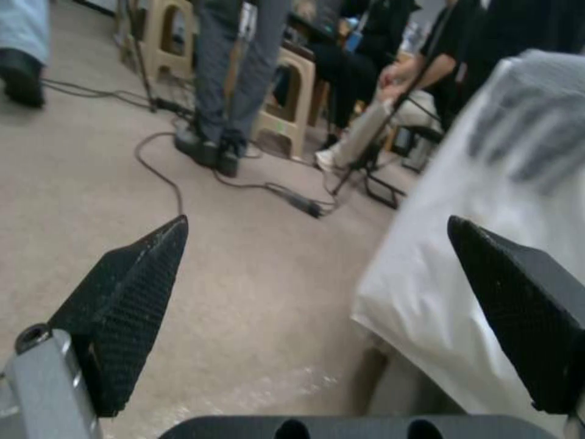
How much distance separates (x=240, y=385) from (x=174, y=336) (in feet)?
0.394

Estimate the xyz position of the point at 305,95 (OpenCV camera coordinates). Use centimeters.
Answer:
(5.4, -41.1, 131.3)

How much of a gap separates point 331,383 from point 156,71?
1.397 meters

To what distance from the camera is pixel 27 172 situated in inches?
24.59

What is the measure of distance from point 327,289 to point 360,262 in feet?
0.670

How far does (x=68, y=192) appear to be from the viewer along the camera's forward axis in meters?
0.624

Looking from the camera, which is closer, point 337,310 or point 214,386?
point 214,386

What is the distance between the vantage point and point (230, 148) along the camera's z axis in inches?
39.18

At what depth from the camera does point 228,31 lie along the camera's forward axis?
913 millimetres

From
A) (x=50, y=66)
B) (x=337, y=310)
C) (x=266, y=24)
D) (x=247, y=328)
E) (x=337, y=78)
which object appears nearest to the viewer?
(x=247, y=328)

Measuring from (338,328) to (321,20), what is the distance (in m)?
1.320

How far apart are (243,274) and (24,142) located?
58.1 cm

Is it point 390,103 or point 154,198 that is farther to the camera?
point 390,103

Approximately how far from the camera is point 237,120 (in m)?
0.970

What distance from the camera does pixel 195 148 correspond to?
978 mm

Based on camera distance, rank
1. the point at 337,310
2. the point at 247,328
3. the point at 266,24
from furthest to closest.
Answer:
the point at 266,24 → the point at 337,310 → the point at 247,328

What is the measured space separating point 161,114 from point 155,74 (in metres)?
0.368

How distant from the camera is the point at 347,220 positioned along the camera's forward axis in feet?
3.558

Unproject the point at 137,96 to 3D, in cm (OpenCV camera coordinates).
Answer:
(-63.4, -37.4, 119.9)

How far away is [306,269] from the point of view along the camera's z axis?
0.750 metres

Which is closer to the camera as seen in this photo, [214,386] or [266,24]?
[214,386]

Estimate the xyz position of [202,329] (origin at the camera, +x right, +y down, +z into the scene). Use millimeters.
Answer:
(-152, 139, 496)

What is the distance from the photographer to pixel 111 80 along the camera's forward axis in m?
1.231
